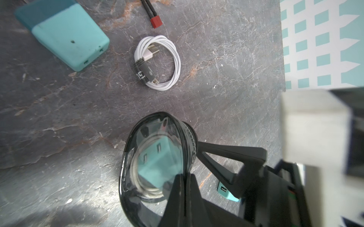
Input: What's the distance from my viewpoint to the tabletop at pixel column 216, row 98?
Output: 24 centimetres
Input: If you measured from the camera, would the spot at column 238, row 86 or the spot at column 47, row 123 be closer?
Output: the spot at column 47, row 123
Input: How far does the spot at column 298, row 208 sit from the tabletop at pixel column 216, row 98?
Output: 17 centimetres
Input: Please determine how far apart the spot at column 221, row 178 and the spot at column 85, row 208 are.
Output: 15 centimetres
Input: The spot at column 221, row 178 — depth?
Output: 16 centimetres
